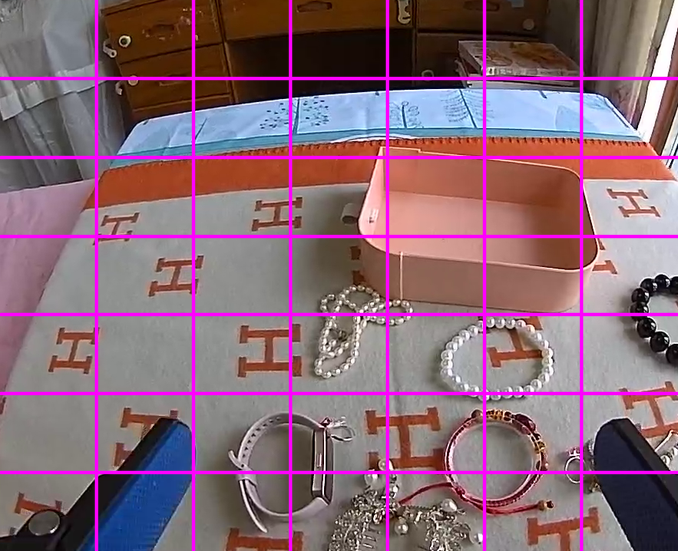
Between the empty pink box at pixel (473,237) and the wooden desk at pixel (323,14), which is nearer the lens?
empty pink box

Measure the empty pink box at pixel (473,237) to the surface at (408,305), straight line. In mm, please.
92

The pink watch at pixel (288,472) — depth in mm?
267

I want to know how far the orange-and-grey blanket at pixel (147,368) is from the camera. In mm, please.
328

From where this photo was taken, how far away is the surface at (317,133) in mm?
526

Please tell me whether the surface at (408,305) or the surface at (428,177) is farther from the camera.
surface at (428,177)

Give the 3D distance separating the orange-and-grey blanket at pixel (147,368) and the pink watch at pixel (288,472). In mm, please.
138

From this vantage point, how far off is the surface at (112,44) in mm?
1101

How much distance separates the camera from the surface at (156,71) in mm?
1178

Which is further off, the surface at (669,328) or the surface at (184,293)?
surface at (184,293)

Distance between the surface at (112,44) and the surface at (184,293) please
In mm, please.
1111

